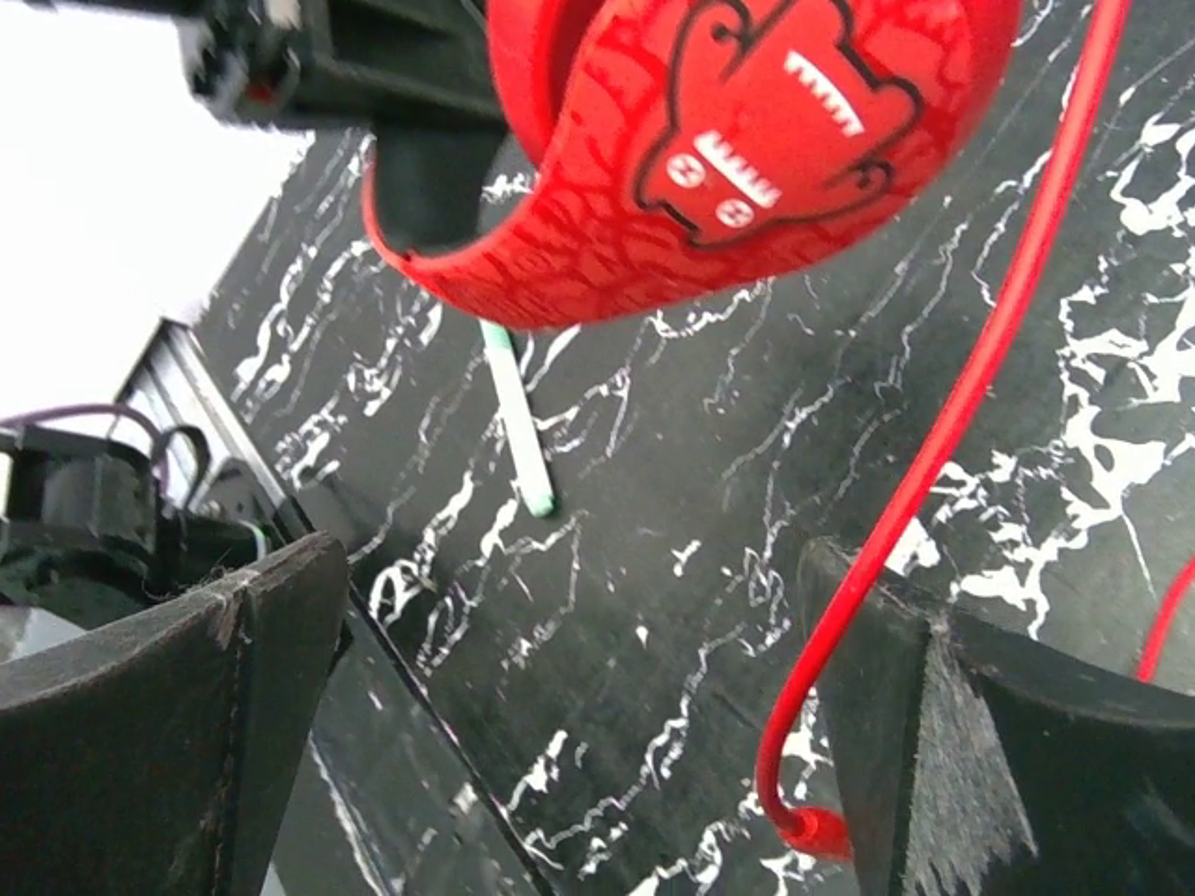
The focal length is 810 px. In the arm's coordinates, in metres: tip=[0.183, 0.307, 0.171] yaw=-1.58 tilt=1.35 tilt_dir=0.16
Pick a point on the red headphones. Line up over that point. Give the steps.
Red headphones: at (738, 126)
Spot straight below the gripper: (865, 664)
Offset right in the picture ~ 0.056 m, ignoring height (the point only appears left of the landing spot because of the viewpoint)
Offset up in the picture ~ 0.045 m
Picture right, in the arm's axes = (cos(yaw), sin(yaw)) = (cos(-1.58), sin(-1.58)) = (-0.009, -1.000)
Picture up, in the arm's axes = (-sin(yaw), cos(yaw)) = (1.000, -0.009)
Move = offset right * picture right + offset up * picture up = 0.056 * (-0.009, -1.000) + 0.045 * (1.000, -0.009) = (0.044, -0.056) m
Target = tip + move = (0.183, 0.307) + (0.044, -0.056) = (0.227, 0.251) m
Length of the move = sqrt(0.044**2 + (-0.056)**2) = 0.071 m
Lined up before moving (within 0.02 m)? 0.071 >= 0.02, so no
